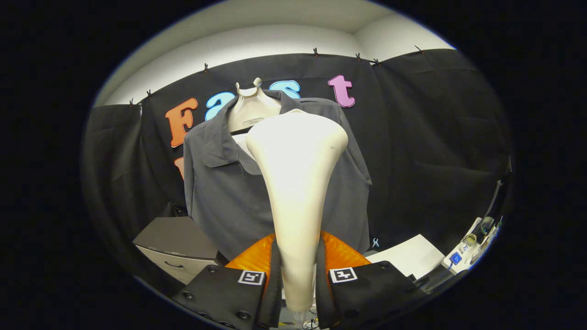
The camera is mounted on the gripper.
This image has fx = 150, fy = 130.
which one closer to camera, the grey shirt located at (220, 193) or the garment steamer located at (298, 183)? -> The garment steamer
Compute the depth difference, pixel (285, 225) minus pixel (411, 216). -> About -765 mm
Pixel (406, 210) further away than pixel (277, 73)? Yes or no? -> Yes
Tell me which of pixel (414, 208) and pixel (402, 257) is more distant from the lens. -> Pixel (414, 208)
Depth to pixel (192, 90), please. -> About 706 mm
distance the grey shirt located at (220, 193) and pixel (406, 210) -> About 1231 mm
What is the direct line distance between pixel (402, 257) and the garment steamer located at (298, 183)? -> About 964 mm
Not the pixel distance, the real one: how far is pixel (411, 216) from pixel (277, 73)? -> About 1529 mm
